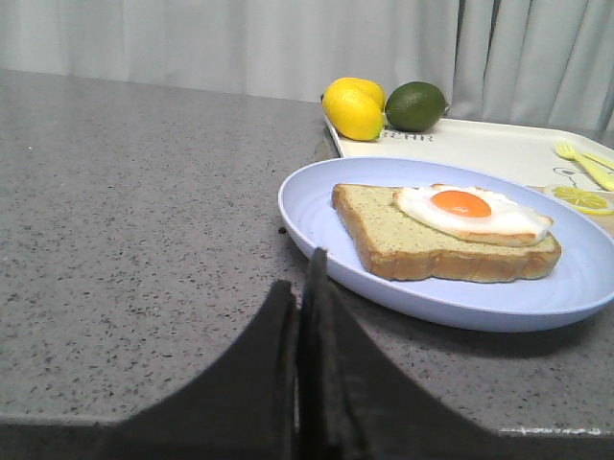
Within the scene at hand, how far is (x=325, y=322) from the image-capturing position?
9.0cm

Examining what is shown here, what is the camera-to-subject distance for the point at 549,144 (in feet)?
2.16

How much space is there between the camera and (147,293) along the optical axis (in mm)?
253

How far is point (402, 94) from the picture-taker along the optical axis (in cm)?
61.6

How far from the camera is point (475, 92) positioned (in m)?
0.78

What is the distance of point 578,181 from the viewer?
0.52m

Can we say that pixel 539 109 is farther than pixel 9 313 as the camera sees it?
Yes

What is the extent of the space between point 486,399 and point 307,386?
0.492 ft

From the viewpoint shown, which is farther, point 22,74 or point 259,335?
point 22,74

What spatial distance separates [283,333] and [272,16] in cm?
69.6

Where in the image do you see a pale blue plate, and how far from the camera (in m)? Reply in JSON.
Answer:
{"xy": [318, 215], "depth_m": 0.354}

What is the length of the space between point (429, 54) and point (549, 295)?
557mm

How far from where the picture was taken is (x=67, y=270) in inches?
10.41

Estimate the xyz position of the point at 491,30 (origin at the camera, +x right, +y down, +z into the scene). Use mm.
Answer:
(290, -282, 749)

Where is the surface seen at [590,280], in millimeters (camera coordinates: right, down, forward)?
(177, 45, 297)

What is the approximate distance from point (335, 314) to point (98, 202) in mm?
299

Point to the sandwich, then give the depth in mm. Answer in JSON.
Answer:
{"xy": [446, 231], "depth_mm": 301}

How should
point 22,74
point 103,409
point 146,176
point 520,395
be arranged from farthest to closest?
1. point 22,74
2. point 146,176
3. point 520,395
4. point 103,409

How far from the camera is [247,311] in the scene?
0.815 feet
